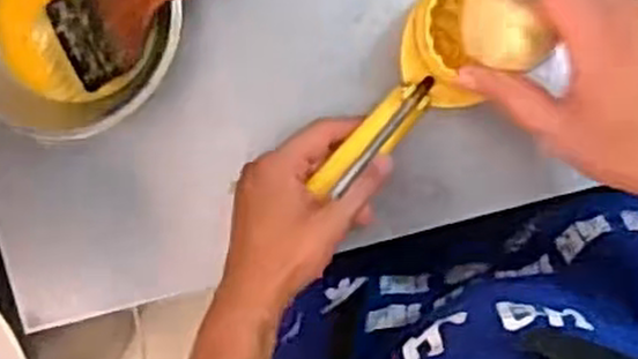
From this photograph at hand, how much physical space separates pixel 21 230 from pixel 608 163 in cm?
42.2

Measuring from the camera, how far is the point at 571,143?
0.464 m

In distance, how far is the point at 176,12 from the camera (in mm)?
580

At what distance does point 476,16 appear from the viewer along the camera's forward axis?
0.476 meters

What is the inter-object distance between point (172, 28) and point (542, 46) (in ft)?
0.820

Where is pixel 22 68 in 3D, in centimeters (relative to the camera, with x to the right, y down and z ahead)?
(-21.0, -7.9, 61.9)

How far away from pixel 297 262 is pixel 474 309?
0.111 metres

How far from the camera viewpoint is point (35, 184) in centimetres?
65.5

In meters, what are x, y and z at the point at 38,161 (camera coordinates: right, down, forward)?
(-0.209, -0.014, 0.651)

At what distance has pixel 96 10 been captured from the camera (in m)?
0.602

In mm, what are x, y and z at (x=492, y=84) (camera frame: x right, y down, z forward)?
(95, -52, 482)

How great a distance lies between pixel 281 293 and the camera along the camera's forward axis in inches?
21.45

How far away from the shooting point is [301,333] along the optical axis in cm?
71.3

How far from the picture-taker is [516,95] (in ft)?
1.560

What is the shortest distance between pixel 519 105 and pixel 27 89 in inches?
13.71

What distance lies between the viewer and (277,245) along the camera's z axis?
1.797 feet
